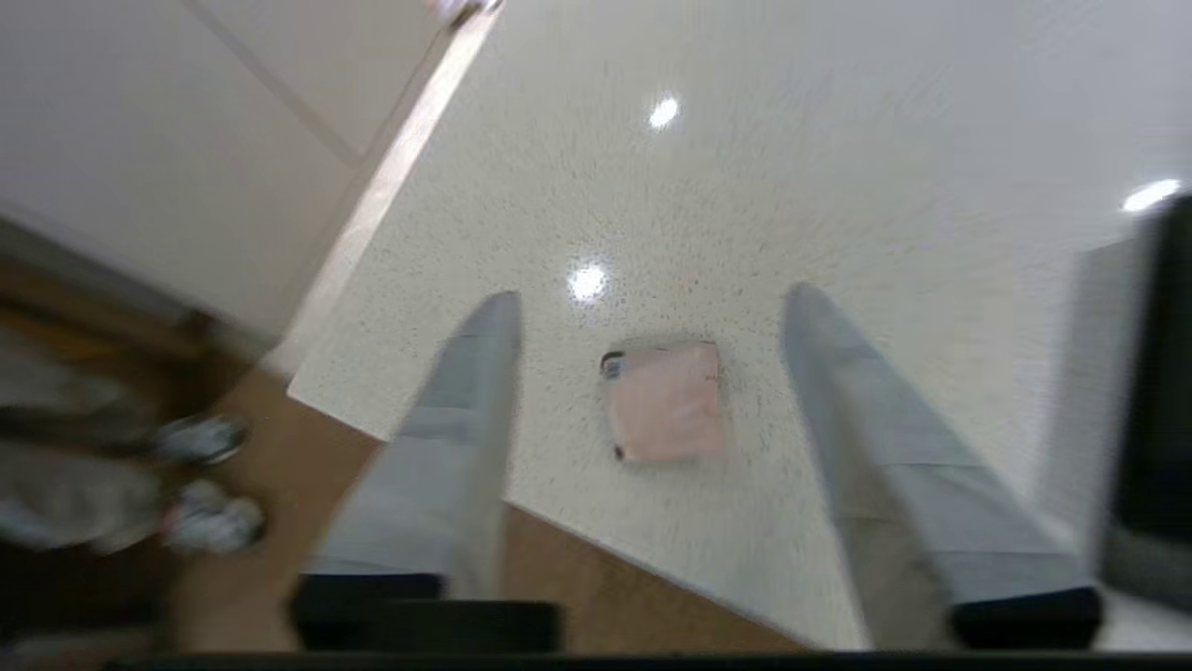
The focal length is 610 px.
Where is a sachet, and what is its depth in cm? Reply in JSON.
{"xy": [663, 401], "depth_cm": 41.5}
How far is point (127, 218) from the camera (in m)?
1.240
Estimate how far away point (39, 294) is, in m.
1.353
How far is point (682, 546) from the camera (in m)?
0.384
